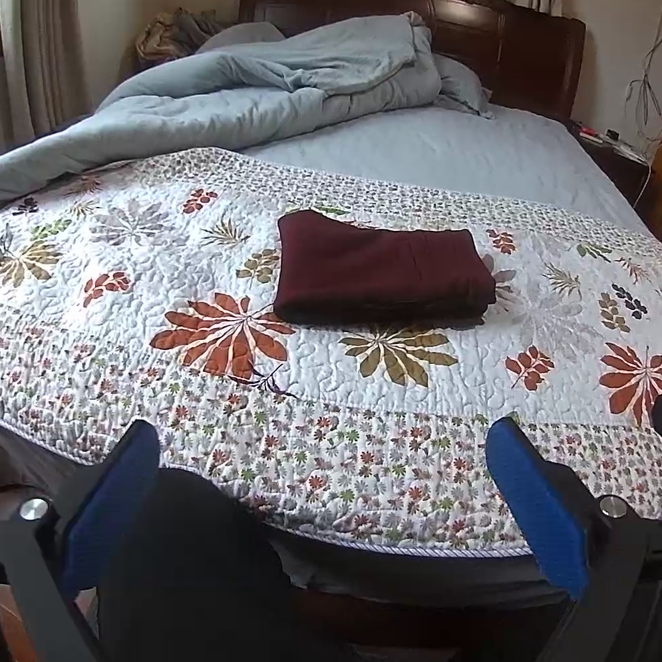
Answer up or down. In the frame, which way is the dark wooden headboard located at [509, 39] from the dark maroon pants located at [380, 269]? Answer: up
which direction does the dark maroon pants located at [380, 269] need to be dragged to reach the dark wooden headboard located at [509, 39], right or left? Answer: right
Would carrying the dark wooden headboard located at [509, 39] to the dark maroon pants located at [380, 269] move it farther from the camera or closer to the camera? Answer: closer
